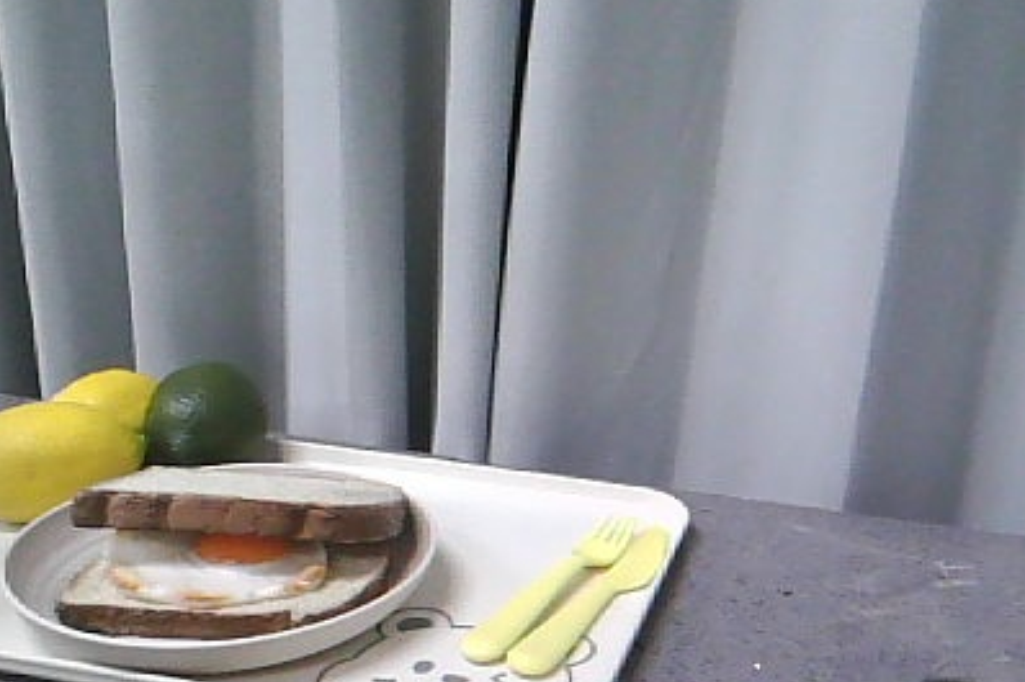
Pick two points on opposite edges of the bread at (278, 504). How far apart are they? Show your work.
Real size ~ 14.5 cm
Endpoints: (76, 498), (405, 509)
Size in the image = sqrt((405 - 76)**2 + (509 - 498)**2) = 329 px
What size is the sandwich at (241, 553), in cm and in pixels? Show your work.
Real size ~ 13.4 cm
Endpoints: (103, 550), (393, 557)
Size in the image = sqrt((393 - 103)**2 + (557 - 550)**2) = 290 px
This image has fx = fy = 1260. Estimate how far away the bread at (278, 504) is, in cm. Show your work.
Depth = focal length * real size / size in the image = 1260 * 14.5 / 329 = 55.5 cm
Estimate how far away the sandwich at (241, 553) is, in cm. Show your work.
Depth = focal length * real size / size in the image = 1260 * 13.4 / 290 = 58.2 cm
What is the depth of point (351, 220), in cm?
76.4
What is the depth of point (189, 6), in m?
0.777
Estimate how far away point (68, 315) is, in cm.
87.6
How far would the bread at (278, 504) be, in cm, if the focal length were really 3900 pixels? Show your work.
Depth = focal length * real size / size in the image = 3900 * 14.5 / 329 = 171.9 cm
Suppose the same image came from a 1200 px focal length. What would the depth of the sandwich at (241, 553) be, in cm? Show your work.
Depth = focal length * real size / size in the image = 1200 * 13.4 / 290 = 55.4 cm
